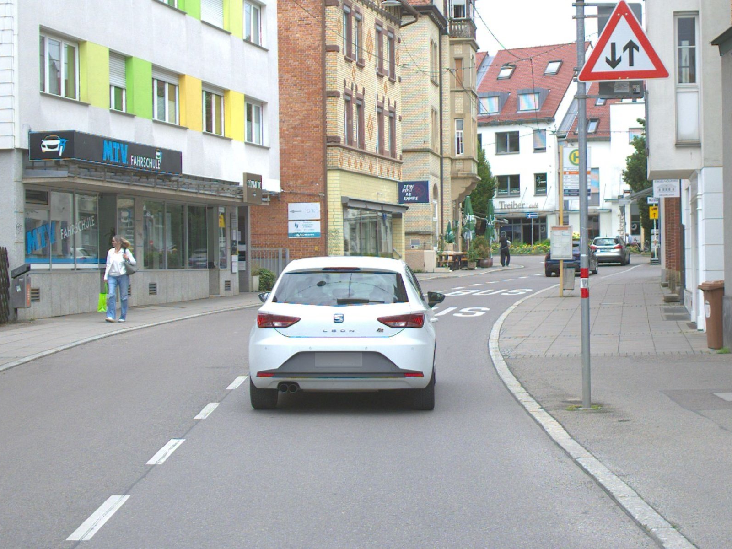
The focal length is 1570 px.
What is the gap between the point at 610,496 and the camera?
9.84 meters

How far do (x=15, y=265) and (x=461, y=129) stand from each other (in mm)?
47199

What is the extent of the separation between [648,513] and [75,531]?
326cm

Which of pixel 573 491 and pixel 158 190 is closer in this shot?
pixel 573 491

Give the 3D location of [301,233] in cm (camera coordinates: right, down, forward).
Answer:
(-235, -150, 5683)

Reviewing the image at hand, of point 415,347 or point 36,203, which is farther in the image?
point 36,203

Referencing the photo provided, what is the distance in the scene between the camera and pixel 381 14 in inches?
2391

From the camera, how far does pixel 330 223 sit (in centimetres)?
5651

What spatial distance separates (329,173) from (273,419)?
42702 millimetres

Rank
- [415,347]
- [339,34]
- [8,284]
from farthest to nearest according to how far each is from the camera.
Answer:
[339,34] → [8,284] → [415,347]

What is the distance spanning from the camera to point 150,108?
37687mm

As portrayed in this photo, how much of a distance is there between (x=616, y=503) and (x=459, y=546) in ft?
5.27

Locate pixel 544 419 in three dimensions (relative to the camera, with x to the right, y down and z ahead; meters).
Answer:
(1.60, 1.29, 14.03)

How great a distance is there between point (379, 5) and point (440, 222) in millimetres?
14342

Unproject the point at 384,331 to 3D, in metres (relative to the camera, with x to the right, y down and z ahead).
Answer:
(0.16, 0.49, 13.67)

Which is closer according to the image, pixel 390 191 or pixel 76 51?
pixel 76 51

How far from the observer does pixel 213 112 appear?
42283 millimetres

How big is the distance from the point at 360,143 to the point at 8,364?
37.0 metres

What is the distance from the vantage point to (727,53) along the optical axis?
81.8ft

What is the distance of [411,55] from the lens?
65625 millimetres

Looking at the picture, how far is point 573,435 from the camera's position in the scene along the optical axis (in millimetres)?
12896

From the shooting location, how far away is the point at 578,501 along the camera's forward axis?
9654 mm

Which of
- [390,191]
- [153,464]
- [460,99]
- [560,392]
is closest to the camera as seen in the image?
[153,464]
